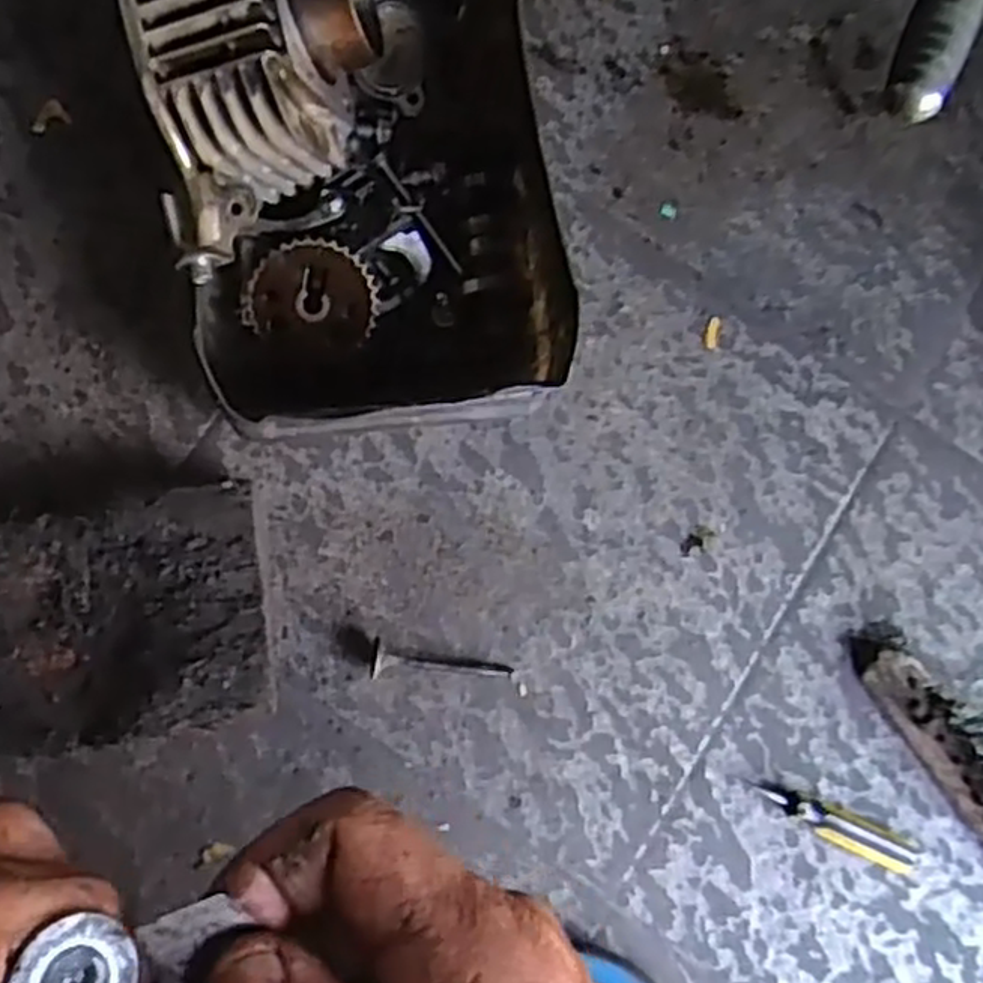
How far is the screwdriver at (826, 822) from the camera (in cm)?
48.5
